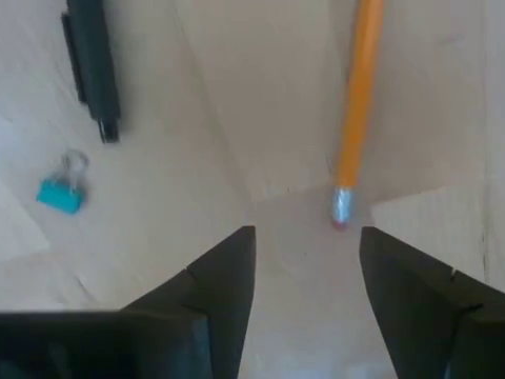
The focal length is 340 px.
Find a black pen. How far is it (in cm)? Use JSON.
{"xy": [91, 65], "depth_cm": 10.7}
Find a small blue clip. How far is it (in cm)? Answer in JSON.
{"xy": [61, 194], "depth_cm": 13.2}
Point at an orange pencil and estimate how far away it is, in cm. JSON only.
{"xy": [354, 116], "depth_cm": 11.9}
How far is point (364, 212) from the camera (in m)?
0.139
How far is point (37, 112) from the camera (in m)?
0.120
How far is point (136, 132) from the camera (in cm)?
12.4
